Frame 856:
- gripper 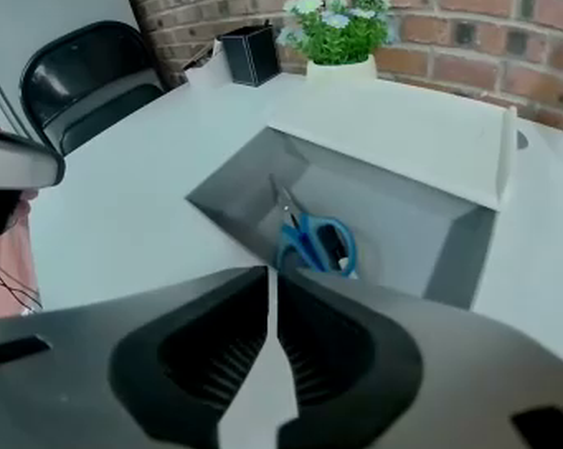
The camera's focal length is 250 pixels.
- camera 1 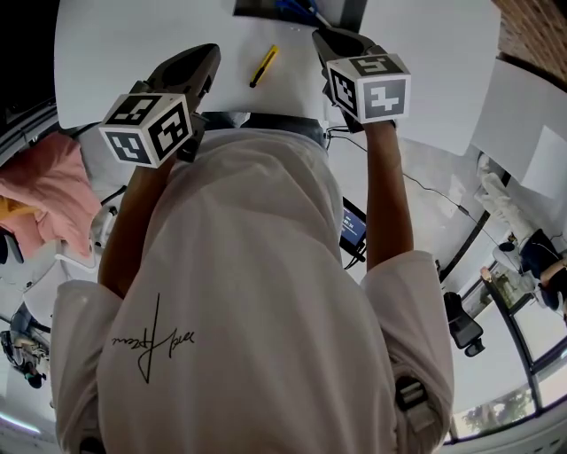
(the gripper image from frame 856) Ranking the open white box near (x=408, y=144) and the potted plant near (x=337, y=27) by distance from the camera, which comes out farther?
potted plant
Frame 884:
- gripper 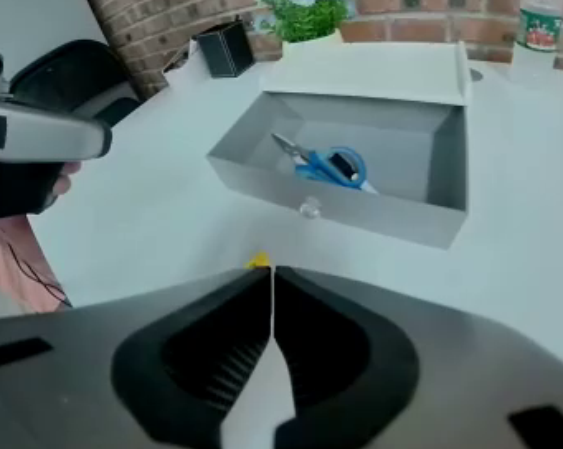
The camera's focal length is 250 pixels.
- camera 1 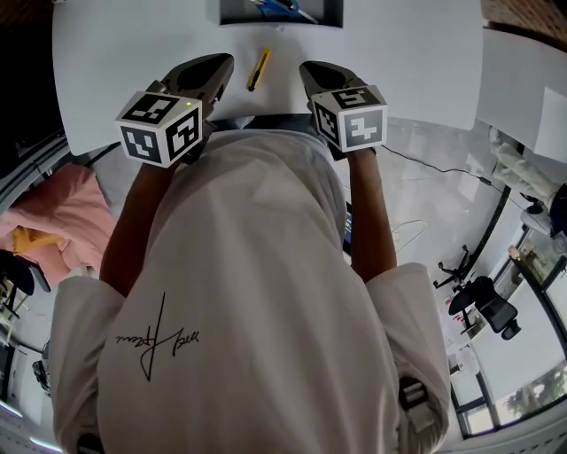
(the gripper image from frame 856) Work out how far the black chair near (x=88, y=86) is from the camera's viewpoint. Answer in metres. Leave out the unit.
0.547
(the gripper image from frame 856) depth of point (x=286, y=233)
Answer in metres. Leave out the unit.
0.240
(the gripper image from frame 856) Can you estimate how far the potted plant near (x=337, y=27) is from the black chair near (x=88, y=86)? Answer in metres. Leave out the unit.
0.731
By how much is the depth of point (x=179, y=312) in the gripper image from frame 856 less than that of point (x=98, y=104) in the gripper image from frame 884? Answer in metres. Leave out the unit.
0.553
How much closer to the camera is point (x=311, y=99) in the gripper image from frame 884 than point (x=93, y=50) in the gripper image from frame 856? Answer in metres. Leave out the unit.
0.222
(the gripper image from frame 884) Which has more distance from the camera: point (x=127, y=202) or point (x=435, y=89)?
point (x=127, y=202)
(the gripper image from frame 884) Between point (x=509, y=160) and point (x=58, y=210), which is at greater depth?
point (x=58, y=210)
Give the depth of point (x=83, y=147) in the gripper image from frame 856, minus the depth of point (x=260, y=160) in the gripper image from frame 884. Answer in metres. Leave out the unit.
0.164
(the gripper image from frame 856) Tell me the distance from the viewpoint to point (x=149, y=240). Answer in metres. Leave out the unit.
0.281
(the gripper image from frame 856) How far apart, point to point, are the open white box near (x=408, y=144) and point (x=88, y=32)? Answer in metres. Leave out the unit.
0.859
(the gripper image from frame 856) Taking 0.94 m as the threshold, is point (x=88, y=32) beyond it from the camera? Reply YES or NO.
NO
